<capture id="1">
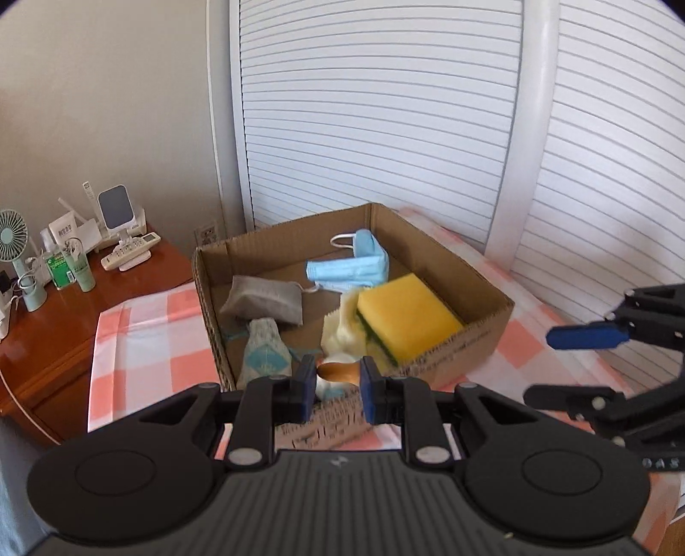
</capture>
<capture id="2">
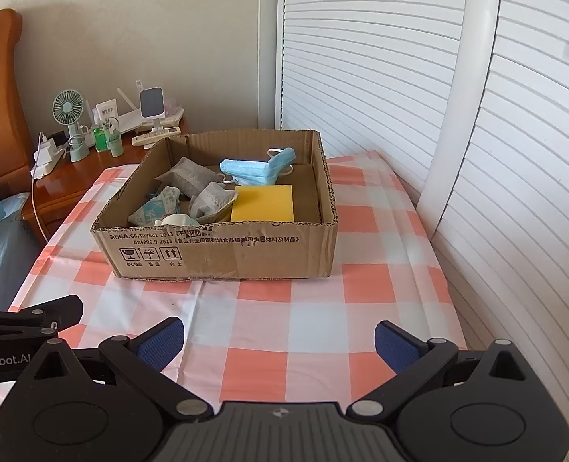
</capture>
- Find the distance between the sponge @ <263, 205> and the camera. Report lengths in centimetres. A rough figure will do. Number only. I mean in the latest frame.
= 34
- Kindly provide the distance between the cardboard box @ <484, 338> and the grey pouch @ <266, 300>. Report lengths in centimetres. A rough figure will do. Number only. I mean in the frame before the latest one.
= 21
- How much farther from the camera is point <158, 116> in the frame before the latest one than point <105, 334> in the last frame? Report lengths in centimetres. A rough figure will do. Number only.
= 40
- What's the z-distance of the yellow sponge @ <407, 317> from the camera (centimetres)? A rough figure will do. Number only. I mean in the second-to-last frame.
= 29
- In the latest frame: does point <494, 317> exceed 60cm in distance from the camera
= No
